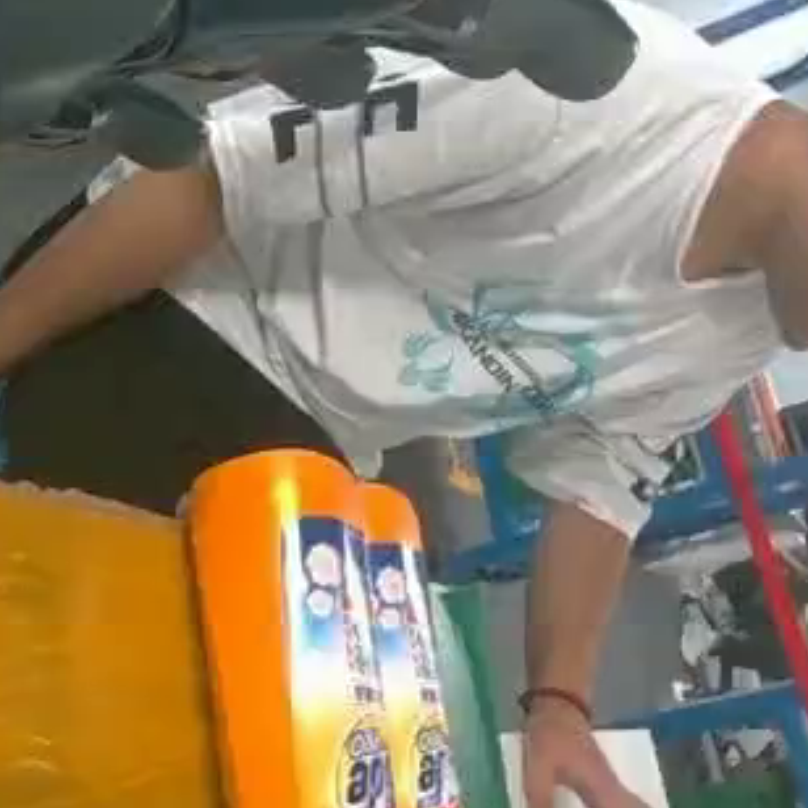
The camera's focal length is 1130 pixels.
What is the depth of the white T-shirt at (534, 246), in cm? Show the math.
Physical size ≈ 35.8 cm
Edges: (219, 174), (764, 299)
Apparent size = √((764 − 219)² + (299 − 174)²) = 559 px
Distance from the camera = focal length × physical size / apparent size = 1130 × 35.8 / 559 = 72.4 cm
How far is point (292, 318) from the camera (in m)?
0.759
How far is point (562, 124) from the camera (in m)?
0.673
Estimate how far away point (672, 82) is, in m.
0.678
